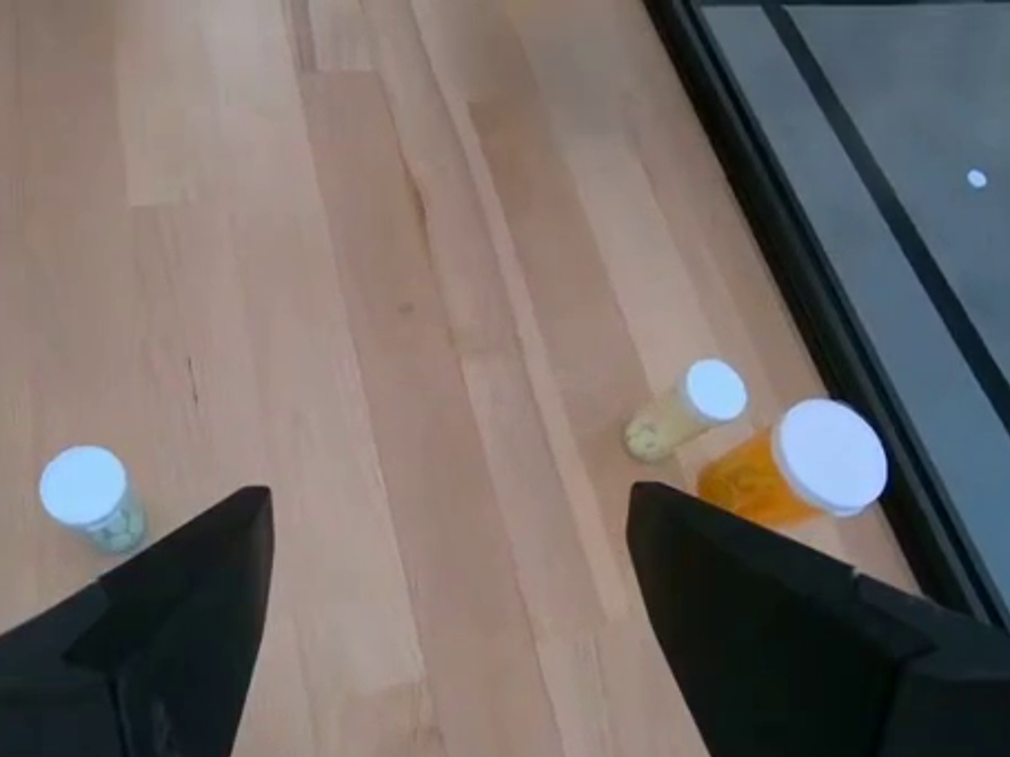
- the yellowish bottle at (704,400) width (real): 23 mm.
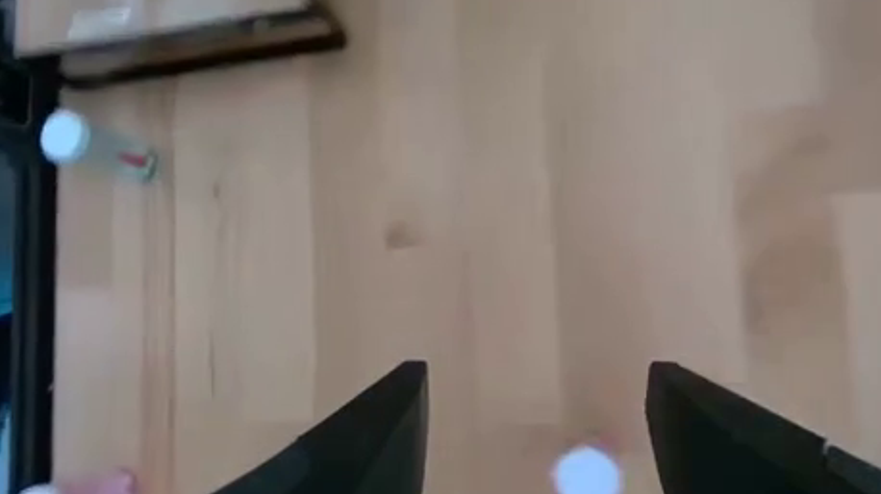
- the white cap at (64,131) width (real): 27 mm.
